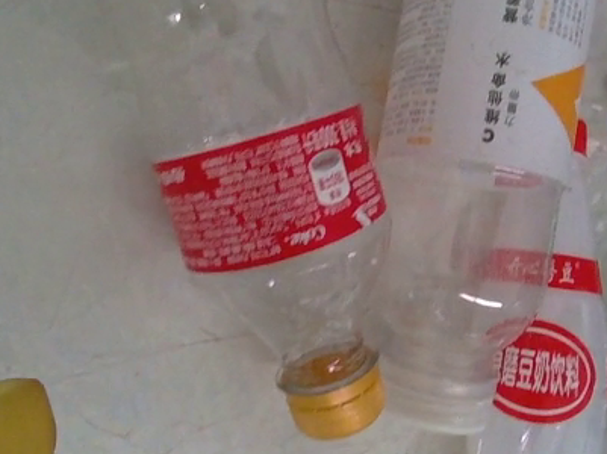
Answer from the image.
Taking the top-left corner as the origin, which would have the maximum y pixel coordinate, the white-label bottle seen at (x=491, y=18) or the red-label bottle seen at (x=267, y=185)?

The red-label bottle

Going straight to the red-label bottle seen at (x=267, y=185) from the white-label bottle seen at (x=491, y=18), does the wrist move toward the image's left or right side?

Left

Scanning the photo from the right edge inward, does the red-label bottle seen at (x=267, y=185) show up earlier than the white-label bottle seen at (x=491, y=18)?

No

